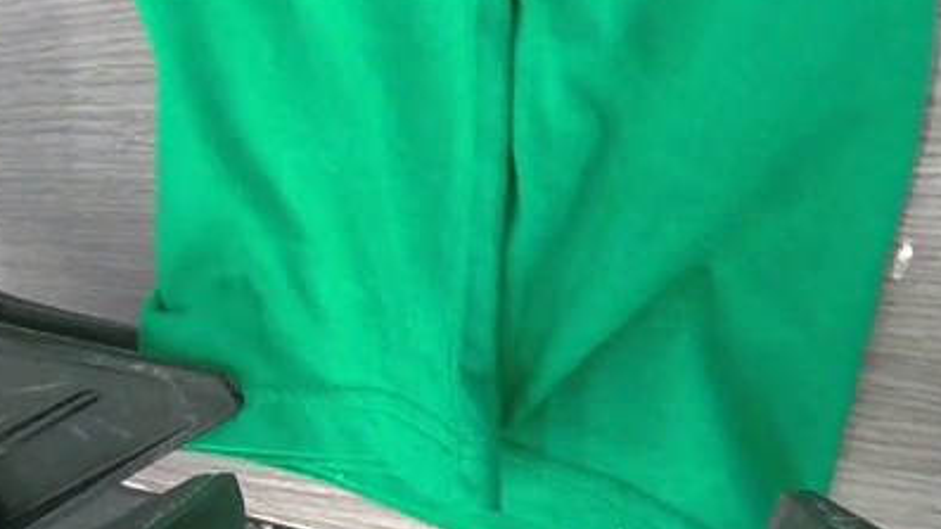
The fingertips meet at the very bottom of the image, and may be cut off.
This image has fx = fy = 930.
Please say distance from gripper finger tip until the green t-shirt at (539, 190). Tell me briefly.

Looks like 3.5 in.

